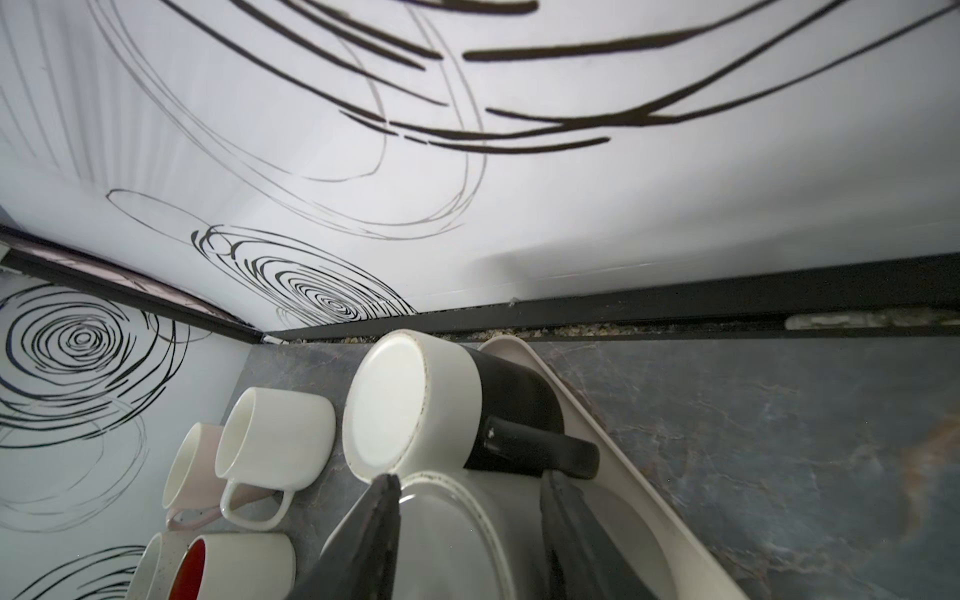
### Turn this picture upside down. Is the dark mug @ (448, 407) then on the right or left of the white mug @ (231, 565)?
left

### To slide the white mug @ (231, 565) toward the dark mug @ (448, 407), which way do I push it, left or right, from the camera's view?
right

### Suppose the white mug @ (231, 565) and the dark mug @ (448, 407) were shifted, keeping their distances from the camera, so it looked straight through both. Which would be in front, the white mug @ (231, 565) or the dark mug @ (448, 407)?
the dark mug

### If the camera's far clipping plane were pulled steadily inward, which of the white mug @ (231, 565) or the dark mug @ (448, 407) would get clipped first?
the white mug

